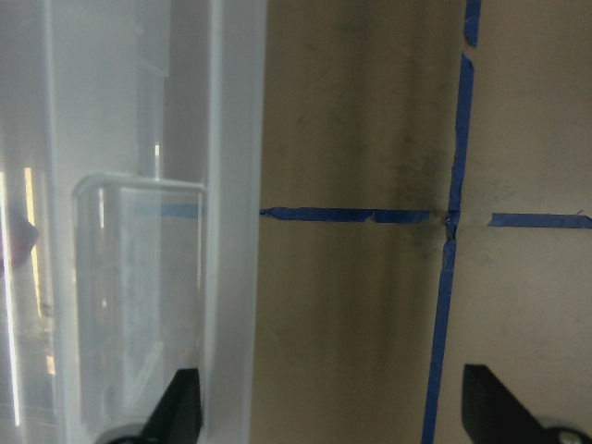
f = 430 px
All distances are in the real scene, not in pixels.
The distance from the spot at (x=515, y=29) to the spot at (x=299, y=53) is 14.9cm.
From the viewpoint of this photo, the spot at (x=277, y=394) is 33.8cm away.
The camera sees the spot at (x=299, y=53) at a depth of 29.1cm.
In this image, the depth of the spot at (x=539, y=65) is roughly 29.7cm.
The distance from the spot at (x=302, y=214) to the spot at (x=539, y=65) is 19.5cm.
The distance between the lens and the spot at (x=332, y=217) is 31.3cm.
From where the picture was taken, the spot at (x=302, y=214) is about 31.2cm away.
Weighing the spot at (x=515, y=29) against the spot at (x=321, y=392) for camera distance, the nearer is the spot at (x=515, y=29).
